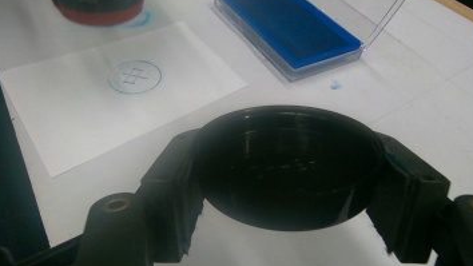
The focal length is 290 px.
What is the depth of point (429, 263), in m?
0.166
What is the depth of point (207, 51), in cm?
25.8
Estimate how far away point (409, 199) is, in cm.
7.6
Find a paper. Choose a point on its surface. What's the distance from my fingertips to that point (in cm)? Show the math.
Where the fingertips would meet: at (280, 159), depth ≈ 11.2 cm
Paper: at (95, 96), depth ≈ 20.8 cm
Forward = object depth - fingertip depth = 20.8 - 11.2 = 9.6 cm
Right of the fingertips ≈ -12.5 cm
Down from the fingertips ≈ -4.0 cm
Straight-line distance = sqrt(forward^2 + right^2 + down^2) = sqrt(9.6^2 + (-12.5)^2 + (-4.0)^2) = 16.3 cm
